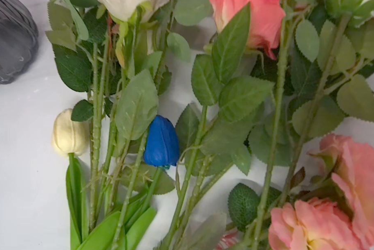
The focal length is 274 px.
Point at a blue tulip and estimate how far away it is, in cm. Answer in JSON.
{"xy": [162, 143], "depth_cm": 24.2}
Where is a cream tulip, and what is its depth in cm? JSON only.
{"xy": [69, 132], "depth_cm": 26.1}
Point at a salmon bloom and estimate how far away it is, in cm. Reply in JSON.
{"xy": [317, 240], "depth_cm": 18.1}
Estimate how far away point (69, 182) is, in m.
0.26
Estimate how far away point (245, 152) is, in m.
0.24
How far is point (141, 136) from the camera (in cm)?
25.2
